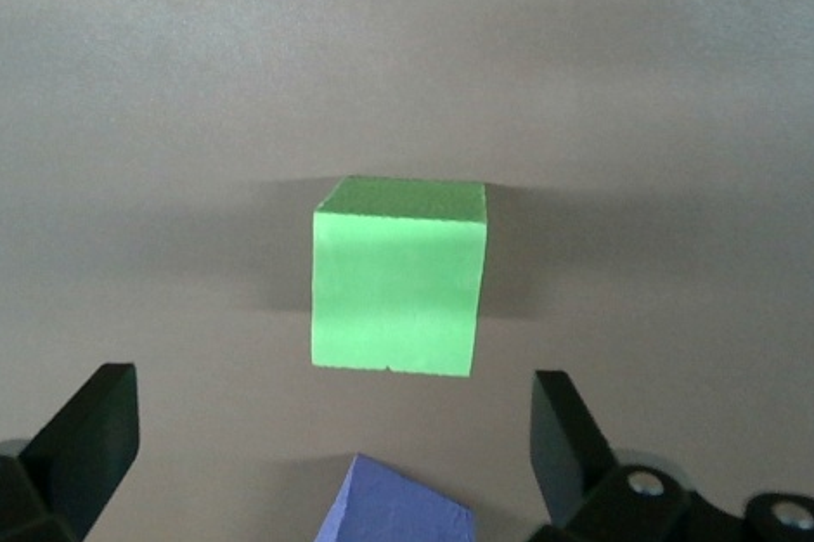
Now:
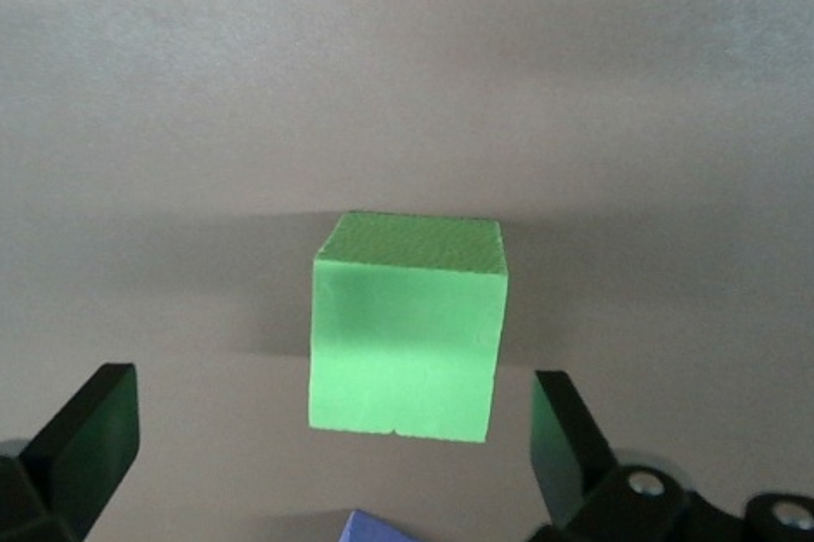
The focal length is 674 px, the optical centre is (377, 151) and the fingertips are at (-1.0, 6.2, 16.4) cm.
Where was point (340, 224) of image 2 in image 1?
[339, 185]
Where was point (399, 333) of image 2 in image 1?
[391, 278]
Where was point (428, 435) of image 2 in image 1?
[418, 370]
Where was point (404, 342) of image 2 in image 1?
[396, 287]
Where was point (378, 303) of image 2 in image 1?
[372, 252]
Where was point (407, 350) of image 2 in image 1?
[399, 294]
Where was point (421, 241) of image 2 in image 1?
[412, 198]
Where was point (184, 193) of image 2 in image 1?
[197, 162]
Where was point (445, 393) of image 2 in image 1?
[433, 332]
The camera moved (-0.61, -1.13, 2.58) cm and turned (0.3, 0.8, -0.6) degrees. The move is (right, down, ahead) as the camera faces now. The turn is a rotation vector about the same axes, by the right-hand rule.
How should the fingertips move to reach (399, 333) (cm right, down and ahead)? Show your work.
Same point in image 1: (391, 278)
Lens distortion: small
Corrected for the turn = (391, 278) rotated by (-0.3, -0.8, 0.6) degrees = (380, 282)
Parallax in y = 282 − 333 = -51 px
Pixels from centre = 282 − 151 = 131 px
Depth = (focal length × move down − pixels from centre × move ahead) / parallax = (674 × (-1.13) − 131 × 2.58) / (-51) = (-761.62 − 337.98) / (-51) = -1099.6 / (-51) = 21.6 cm
Right of the camera = (x − centre x) × depth / focal length = (399 − 377) × 21.6 / 674 = 0.7 cm
Down from the camera = (y − centre y) × depth / focal length = (333 − 151) × 21.6 / 674 = 5.8 cm
From the fingertips = (right, down, depth) − fingertips = (0.7, 5.8, 21.6) − (-1.0, 6.2, 16.4) = (1.7, -0.4, 5.2) cm
Is that point where the fingertips would close? no
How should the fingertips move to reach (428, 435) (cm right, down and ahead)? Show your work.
Same point in image 1: (418, 370)
Lens distortion: small
Corrected for the turn = (418, 370) rotated by (-0.3, -0.8, 0.6) degrees = (406, 374)
Parallax in y = 374 − 435 = -61 px
Pixels from centre = 374 − 151 = 223 px
Depth = (focal length × move down − pixels from centre × move ahead) / parallax = (674 × (-1.13) − 223 × 2.58) / (-61) = (-761.62 − 575.34) / (-61) = -1336.96 / (-61) = 21.9 cm
Right of the camera = (x − centre x) × depth / focal length = (428 − 377) × 21.9 / 674 = 1.7 cm
Down from the camera = (y − centre y) × depth / focal length = (435 − 151) × 21.9 / 674 = 9.2 cm
From the fingertips = (right, down, depth) − fingertips = (1.7, 9.2, 21.9) − (-1.0, 6.2, 16.4) = (2.7, 3.0, 5.5) cm
Is that point where the fingertips would close? no
